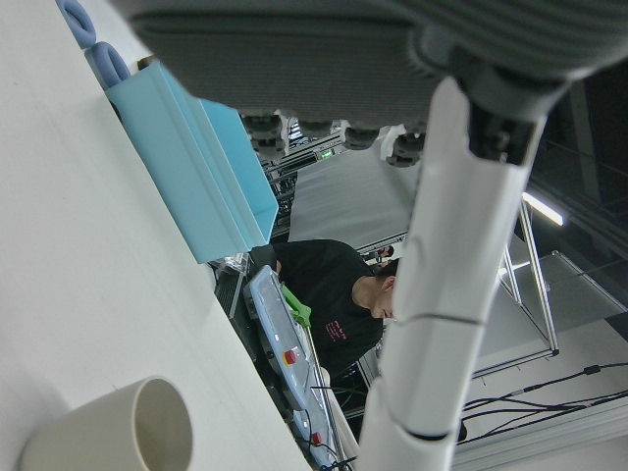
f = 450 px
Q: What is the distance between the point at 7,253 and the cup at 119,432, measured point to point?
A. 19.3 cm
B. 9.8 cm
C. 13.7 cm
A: A.
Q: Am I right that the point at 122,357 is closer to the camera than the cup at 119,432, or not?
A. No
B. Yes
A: A.
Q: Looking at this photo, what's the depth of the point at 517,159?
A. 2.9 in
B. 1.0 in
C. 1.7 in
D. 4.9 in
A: A.
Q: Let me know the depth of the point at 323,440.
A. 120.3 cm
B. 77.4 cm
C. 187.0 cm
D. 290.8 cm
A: A.
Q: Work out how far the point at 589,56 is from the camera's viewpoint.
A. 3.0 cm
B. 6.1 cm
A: B.
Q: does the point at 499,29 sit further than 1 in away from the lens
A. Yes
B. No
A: A.
